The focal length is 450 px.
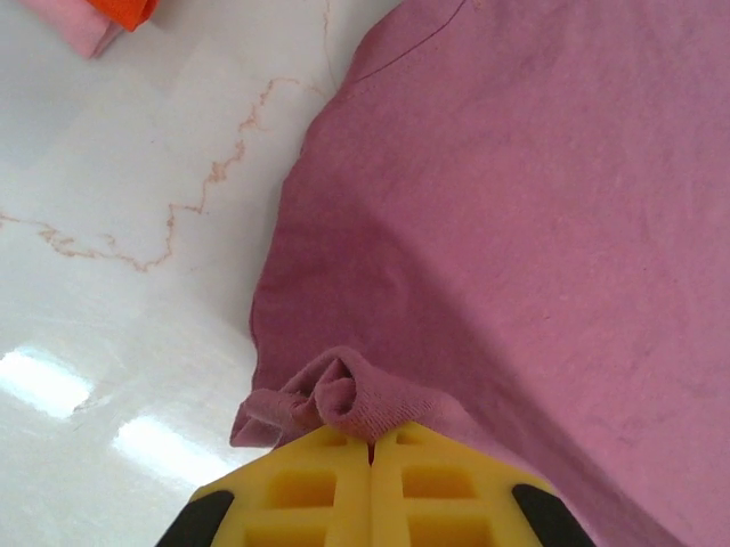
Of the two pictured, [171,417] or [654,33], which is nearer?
[171,417]

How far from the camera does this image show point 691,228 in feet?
0.763

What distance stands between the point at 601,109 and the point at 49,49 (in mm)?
222

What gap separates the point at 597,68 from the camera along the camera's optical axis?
8.06 inches

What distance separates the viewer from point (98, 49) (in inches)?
5.74

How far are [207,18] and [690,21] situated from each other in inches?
9.08

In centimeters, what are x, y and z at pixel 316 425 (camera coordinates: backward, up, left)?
(-9.4, -3.2, 1.0)

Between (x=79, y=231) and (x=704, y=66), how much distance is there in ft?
0.965

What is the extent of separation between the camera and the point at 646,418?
240 mm

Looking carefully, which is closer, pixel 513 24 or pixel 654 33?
pixel 513 24

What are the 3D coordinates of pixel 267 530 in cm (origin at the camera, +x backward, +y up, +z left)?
(-6.0, -3.5, 1.3)

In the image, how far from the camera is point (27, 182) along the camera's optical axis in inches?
5.76

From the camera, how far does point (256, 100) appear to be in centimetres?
16.7

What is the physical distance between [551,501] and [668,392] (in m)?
0.234

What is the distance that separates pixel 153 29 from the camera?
154 millimetres

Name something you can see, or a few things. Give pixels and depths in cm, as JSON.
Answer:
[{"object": "cloth", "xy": [348, 393], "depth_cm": 8.5}]

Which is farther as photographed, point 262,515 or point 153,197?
point 153,197

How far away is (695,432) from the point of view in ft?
0.826
